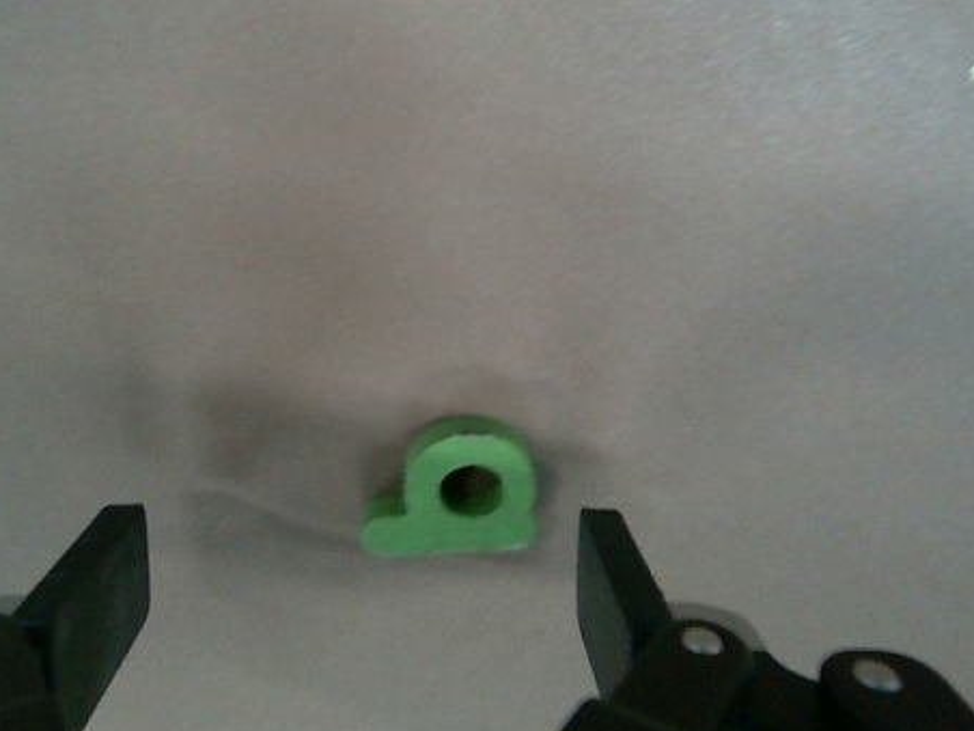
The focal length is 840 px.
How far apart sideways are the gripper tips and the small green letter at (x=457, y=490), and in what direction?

1.9 cm to the right

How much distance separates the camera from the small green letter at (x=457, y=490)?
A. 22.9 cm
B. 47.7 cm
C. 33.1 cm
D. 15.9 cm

D

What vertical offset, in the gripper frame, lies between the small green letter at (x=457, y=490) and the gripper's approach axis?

1.7 cm up

